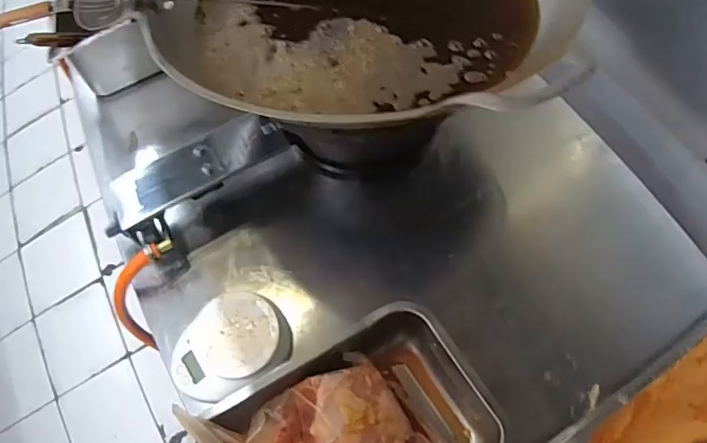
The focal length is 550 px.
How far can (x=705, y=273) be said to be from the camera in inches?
25.76

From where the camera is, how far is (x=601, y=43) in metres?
0.827

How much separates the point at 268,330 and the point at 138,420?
3.458 feet

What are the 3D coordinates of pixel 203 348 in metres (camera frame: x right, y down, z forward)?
(-0.180, 0.146, 0.625)

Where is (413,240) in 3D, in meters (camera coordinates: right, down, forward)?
(0.080, 0.025, 0.737)

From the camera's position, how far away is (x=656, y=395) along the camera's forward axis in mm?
546

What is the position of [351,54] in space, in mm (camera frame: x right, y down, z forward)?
(-6, -176, 566)

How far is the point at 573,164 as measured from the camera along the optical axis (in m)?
0.752

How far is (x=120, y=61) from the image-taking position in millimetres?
810

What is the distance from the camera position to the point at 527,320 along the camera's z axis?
0.655 m

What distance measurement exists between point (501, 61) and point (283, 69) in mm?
229

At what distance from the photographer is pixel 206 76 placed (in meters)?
0.577

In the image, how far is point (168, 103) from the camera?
0.836 m

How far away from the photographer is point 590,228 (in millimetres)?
705
